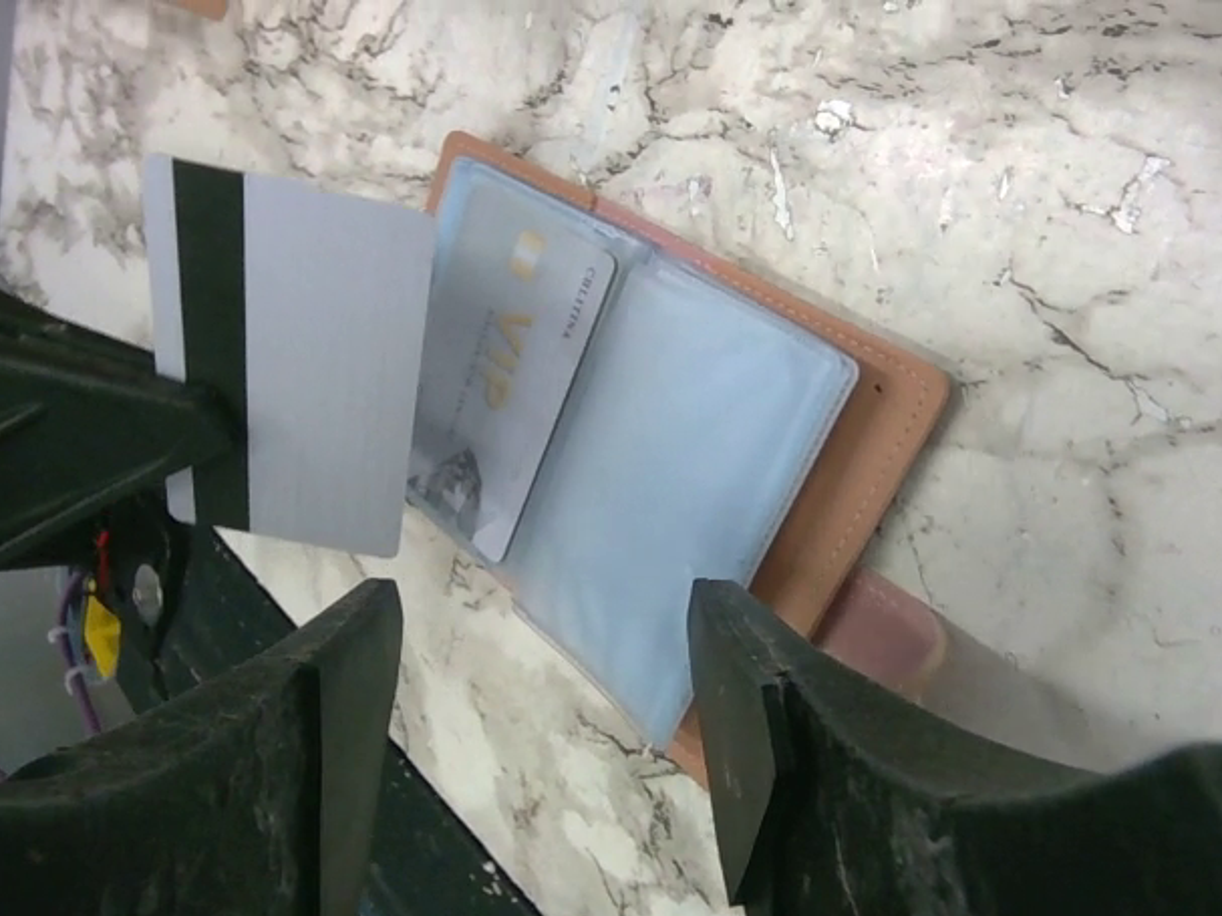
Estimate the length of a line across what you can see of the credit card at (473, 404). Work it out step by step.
Physical span ~ 8.8 cm
Edge pixels: (432, 511), (549, 211)
Span in the image = sqrt((549 - 432)**2 + (511 - 211)**2) = 322 px
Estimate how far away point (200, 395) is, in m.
0.179
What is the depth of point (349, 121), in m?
0.289
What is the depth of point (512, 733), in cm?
24.8
